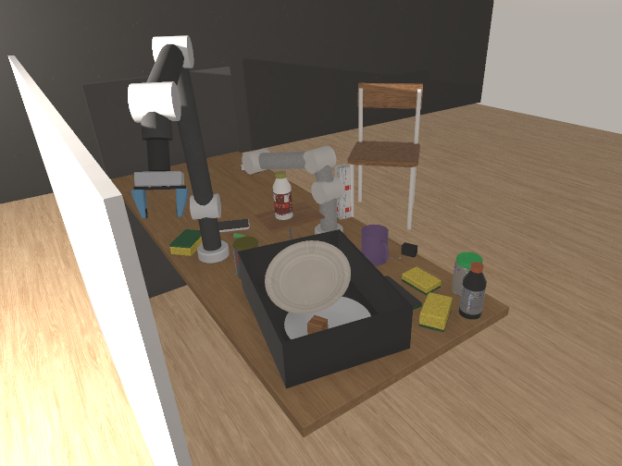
Input: From this vantage point, how far off is the plate seen at (307, 276)? Roughly is fine. Write numbers in words.
Output: One hundred twenty centimetres.
Input: What depth does the camera see the phone seen at (233, 225) at? Roughly is fine. Write numbers in words.
Output: One hundred sixty-three centimetres.
Input: Of the box seen at (345, 199) and the mug seen at (375, 244), which one is farther from the camera?
Output: The box.
Input: Tell me which of the spot at (187, 389) and the spot at (300, 326) is more distant from the lens.
Output: The spot at (187, 389).
Input: How far from the camera would you say the spot at (302, 356) is? Roughly is fine. Write numbers in words.
Output: Ninety-four centimetres.
Input: Camera-to-spot at (150, 148) range? Roughly is fine. Write numbers in words.
Output: Eighty-eight centimetres.
Input: Depth to the spot at (342, 239), please. Roughly is fine. Write numbers in words.
Output: One hundred thirty centimetres.
Input: How far back from the lens is the spot at (111, 384)? Roughly is fine. Write numbers in words.
Output: One hundred ninety-two centimetres.
